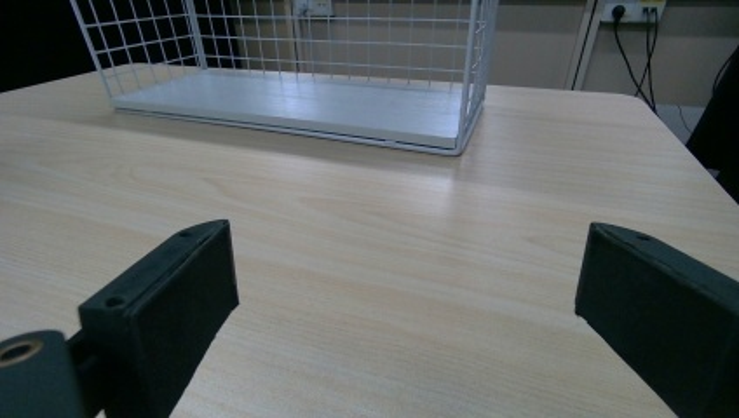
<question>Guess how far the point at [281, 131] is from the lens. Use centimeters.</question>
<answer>About 36.1 cm.</answer>
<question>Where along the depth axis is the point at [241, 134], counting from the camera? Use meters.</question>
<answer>About 0.360 m.</answer>
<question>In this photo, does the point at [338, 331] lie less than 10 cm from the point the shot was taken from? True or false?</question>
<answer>False.</answer>
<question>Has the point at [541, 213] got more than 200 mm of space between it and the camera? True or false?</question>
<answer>True.</answer>
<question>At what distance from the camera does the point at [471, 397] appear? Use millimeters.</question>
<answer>About 139 mm.</answer>
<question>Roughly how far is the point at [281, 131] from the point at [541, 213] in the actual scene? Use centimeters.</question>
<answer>About 24.0 cm.</answer>
